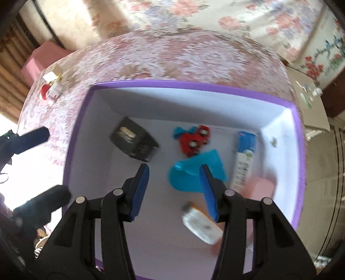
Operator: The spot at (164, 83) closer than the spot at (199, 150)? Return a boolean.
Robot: True
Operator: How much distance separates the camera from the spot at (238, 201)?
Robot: That's 7 centimeters.
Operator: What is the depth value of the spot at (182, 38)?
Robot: Around 34 centimeters.
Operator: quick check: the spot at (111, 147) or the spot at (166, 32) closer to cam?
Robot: The spot at (111, 147) is closer.
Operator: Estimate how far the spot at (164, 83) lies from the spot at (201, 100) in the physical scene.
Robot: Around 5 centimeters.
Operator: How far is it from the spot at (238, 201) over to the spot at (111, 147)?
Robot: roughly 23 centimeters
